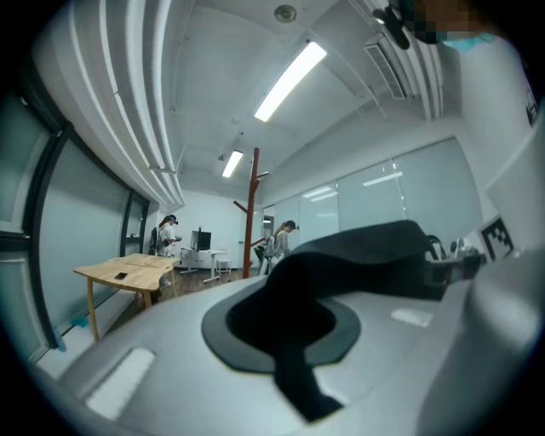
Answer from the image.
**i need the depth for the point at (287,138)
[a] 20.2 feet
[b] 9.4 feet
[c] 2.0 feet
[d] 4.4 feet**
[b] 9.4 feet

**How far apart are the point at (281,144) and the point at (173,127) in real space, point to point?
[a] 8.4 feet
[b] 4.1 feet
[c] 17.5 feet
[d] 2.0 feet**
[a] 8.4 feet

**How distant is the point at (297,203) from the point at (287,138)?
[a] 2.9 feet
[b] 5.6 feet**
[b] 5.6 feet

**Of the two, the point at (173,127) and the point at (297,203), which is closest to the camera?
[a] the point at (173,127)
[b] the point at (297,203)**
[a] the point at (173,127)

**Under 3.2 feet from the camera, the point at (360,169)?
[a] Yes
[b] No**
[b] No

**i need the depth for the point at (267,194)
[a] 30.4 feet
[b] 8.9 feet
[c] 16.4 feet**
[c] 16.4 feet

**Say whether the point at (281,144) is located less than 7 feet from the camera that shot this.
[a] No
[b] Yes**
[a] No

**the depth at the point at (356,150)?
[a] 12.1 feet
[b] 2.7 feet
[c] 4.5 feet
[d] 7.4 feet**
[d] 7.4 feet

